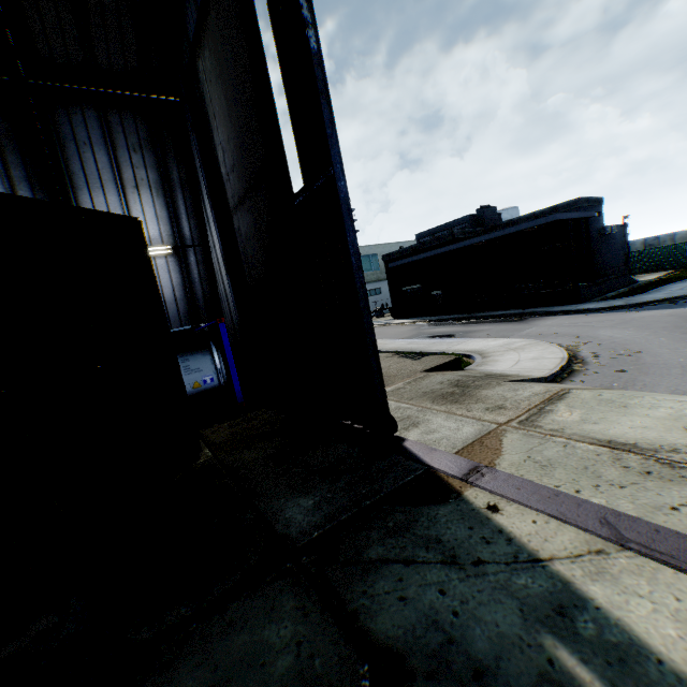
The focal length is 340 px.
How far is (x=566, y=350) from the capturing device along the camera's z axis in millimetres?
12992

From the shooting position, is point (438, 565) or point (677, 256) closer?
point (438, 565)

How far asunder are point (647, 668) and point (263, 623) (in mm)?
3024

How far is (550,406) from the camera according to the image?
22.2ft

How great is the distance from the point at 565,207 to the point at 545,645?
29881 mm

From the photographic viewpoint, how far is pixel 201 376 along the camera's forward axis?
36.1ft

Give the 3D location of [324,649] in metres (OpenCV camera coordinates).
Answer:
(-0.16, 2.59, 2.91)

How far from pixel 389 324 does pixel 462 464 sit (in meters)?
30.5

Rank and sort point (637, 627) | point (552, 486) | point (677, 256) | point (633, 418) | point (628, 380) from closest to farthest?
point (637, 627)
point (552, 486)
point (633, 418)
point (628, 380)
point (677, 256)

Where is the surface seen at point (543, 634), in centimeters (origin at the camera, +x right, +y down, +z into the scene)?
(156, 228, 268)

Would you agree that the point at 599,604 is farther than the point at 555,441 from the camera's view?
No

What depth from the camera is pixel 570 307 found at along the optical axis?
21.8 meters

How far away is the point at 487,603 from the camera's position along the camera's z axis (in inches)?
119

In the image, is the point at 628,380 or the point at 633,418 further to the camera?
the point at 628,380

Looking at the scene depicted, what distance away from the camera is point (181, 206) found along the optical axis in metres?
13.1

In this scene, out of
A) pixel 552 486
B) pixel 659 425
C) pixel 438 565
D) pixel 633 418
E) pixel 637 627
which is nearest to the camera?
pixel 637 627

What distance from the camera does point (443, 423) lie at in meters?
6.98

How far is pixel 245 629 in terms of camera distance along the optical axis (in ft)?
10.7

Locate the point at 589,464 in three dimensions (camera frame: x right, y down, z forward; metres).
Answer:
(3.37, 1.65, 4.70)

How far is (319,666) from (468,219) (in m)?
34.1

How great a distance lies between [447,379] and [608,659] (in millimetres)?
7692

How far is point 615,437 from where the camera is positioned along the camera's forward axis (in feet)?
17.1

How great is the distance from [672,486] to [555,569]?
6.62ft
